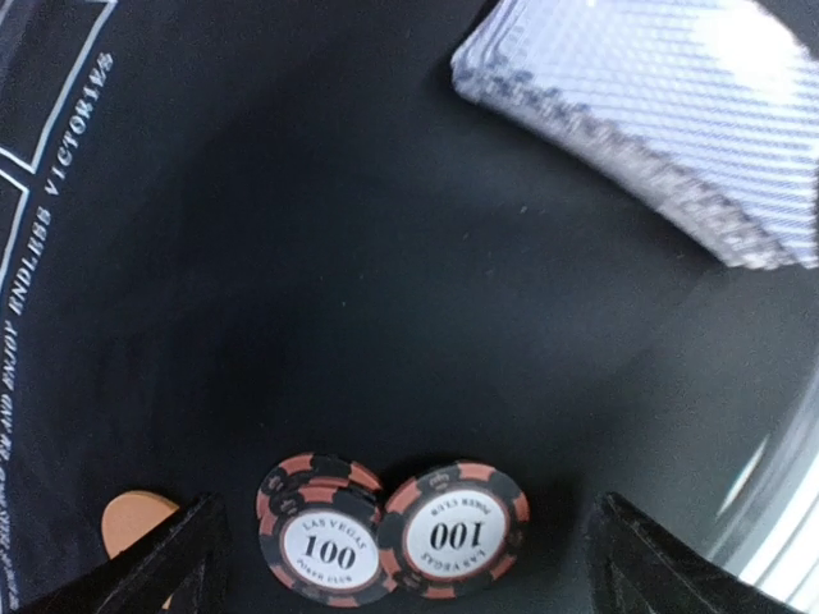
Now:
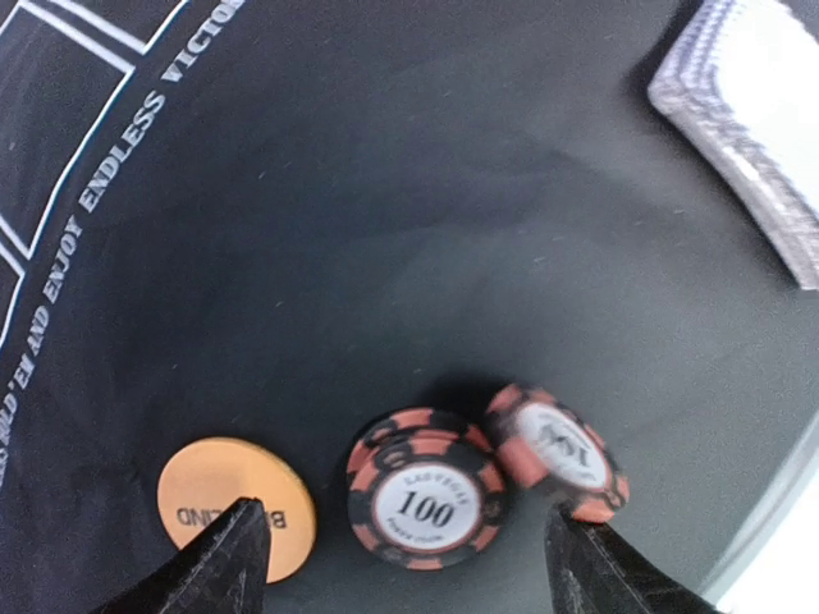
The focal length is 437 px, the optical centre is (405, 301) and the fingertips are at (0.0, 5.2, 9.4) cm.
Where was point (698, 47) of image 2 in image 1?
[495, 21]
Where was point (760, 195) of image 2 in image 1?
[619, 166]
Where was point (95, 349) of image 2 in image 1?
[42, 424]
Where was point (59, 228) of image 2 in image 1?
[3, 330]
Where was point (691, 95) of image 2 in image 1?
[479, 73]
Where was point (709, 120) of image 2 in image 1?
[510, 96]
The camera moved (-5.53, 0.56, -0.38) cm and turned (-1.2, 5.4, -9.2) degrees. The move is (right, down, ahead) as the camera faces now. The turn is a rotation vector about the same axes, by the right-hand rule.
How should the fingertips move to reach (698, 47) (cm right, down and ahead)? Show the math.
Same point in image 1: (495, 21)
Lens distortion: too large to triangulate
Estimated depth ≈ 8.6 cm
Right of the camera ≈ 7.9 cm
Down from the camera ≈ -6.9 cm
From the fingertips = (right, down, depth) − fingertips = (7.9, -6.9, 8.6) − (0.0, 5.2, 9.4) = (7.9, -12.1, -0.8) cm
Would the fingertips close on that exact spot? no
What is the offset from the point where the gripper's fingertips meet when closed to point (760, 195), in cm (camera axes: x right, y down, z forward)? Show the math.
Same point in image 1: (619, 166)
Lens distortion: too large to triangulate
Estimated depth ≈ 8.9 cm
Right of the camera ≈ 9.7 cm
Down from the camera ≈ -2.9 cm
From the fingertips = (right, down, depth) − fingertips = (9.7, -2.9, 8.9) − (0.0, 5.2, 9.4) = (9.7, -8.1, -0.5) cm
Would the fingertips close on that exact spot? no
